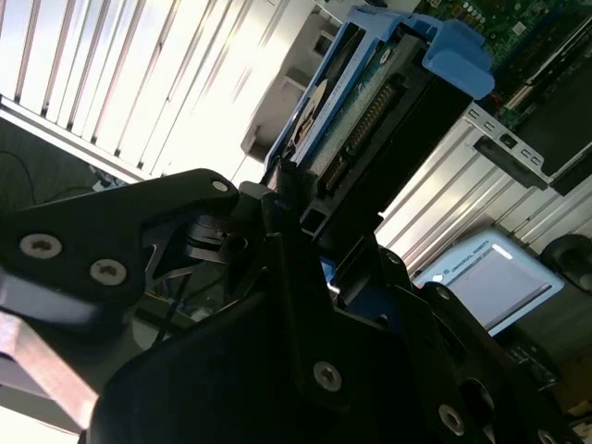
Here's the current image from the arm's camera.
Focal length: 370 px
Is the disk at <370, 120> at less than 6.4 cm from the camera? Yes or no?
no
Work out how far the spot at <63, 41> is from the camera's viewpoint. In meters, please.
about 0.508 m
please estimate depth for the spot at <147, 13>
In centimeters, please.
about 48.4 cm
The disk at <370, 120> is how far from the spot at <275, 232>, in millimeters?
about 50 mm
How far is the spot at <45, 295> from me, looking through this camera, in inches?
about 2.4 in
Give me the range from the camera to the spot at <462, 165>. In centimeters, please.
about 57.5 cm
